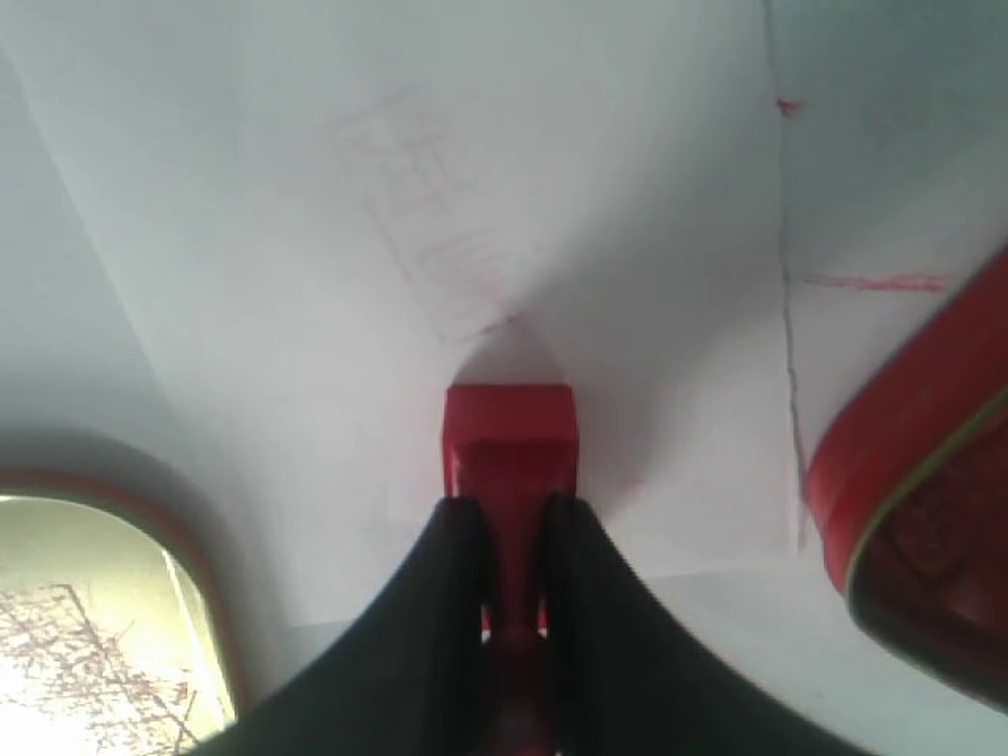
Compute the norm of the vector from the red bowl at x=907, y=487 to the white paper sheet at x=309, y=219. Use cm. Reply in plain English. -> As the crow flies, the red bowl at x=907, y=487 to the white paper sheet at x=309, y=219 is 9.6 cm.
